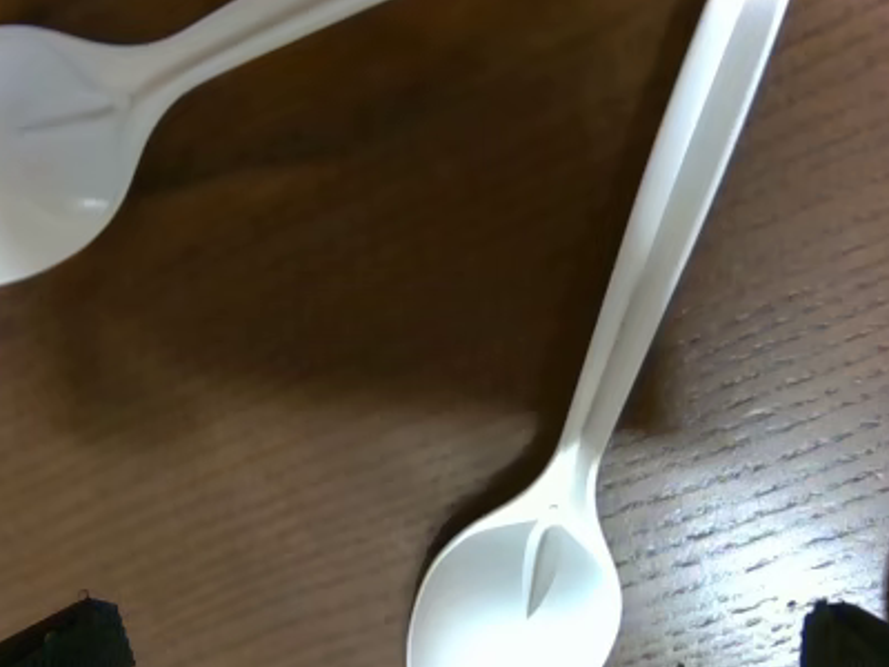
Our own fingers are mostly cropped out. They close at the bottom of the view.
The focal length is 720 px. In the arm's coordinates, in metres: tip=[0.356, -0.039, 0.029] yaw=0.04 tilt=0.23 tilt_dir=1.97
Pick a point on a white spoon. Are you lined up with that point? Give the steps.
White spoon: at (512, 630)
Spot straight below the gripper: (467, 525)
Gap right in the image ≈ 0.009 m
Gap up in the image ≈ -0.020 m
Image right, in the arm's axes = (cos(yaw), sin(yaw)) = (cos(0.04), sin(0.04)) = (0.999, 0.040)
Image up, in the arm's axes = (-sin(yaw), cos(yaw)) = (-0.040, 0.999)
Move = gap right × image right + gap up × image up = 0.009 × (0.999, 0.040) + (-0.020) × (-0.040, 0.999) = (0.010, -0.020) m
Target = tip + move = (0.356, -0.039) + (0.010, -0.020) = (0.366, -0.059) m
Distance to move = √(0.010² + (-0.020)²) = 0.022 m
Lined up (within 0.02 m)? 0.022 ≥ 0.02, so no
